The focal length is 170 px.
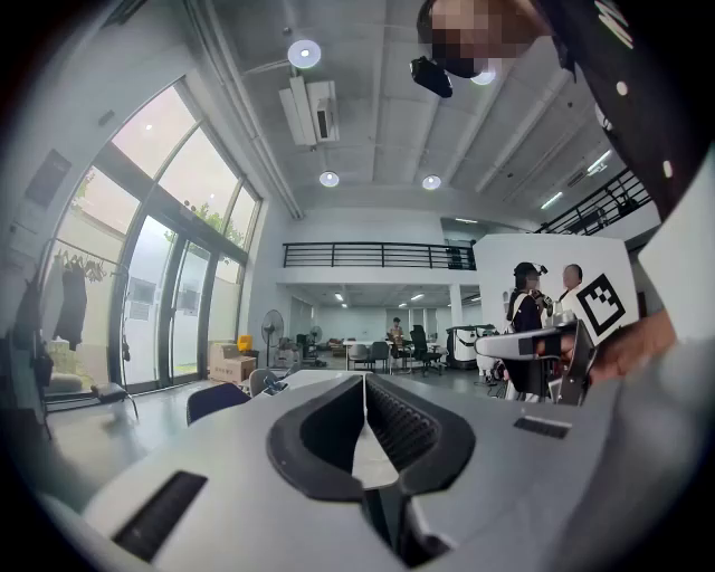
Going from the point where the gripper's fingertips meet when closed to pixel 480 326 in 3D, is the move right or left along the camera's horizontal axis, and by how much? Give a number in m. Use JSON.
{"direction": "right", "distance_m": 2.926}

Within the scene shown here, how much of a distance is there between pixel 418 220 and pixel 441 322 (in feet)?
13.52

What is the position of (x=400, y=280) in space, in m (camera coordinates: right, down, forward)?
(1.141, -0.219, 4.422)

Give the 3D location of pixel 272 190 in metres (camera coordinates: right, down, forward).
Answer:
(-2.296, -2.643, 3.822)

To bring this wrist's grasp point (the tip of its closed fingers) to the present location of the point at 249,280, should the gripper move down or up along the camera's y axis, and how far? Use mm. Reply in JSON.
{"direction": "up", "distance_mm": 237}

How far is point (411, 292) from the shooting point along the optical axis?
215.97 inches

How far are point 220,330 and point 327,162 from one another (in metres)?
5.01

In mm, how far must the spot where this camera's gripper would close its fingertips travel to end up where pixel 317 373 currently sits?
1358

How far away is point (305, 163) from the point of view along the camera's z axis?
159.86 inches

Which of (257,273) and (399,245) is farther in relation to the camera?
(399,245)

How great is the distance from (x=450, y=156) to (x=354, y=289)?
5.08m

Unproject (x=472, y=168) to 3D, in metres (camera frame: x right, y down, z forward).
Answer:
(3.547, -3.778, 3.954)

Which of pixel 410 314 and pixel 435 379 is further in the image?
pixel 410 314

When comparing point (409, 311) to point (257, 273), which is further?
point (409, 311)

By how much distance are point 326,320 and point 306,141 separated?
6121mm

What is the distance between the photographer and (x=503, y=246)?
3170 mm

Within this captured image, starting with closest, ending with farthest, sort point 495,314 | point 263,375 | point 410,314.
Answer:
point 263,375 → point 495,314 → point 410,314

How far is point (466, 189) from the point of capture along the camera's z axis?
4802 mm

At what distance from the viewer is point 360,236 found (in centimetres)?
487.2

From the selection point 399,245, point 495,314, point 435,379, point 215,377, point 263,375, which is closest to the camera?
point 263,375

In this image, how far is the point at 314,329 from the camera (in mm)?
6609

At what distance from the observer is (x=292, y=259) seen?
4.80 meters

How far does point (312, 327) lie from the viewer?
7.08 metres

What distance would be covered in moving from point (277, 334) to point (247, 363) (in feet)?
3.08

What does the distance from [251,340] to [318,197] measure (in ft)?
15.45

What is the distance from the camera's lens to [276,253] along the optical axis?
4412 millimetres

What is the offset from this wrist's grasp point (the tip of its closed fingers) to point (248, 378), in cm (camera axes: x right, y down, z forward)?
(-184.7, 144.7, 222.7)
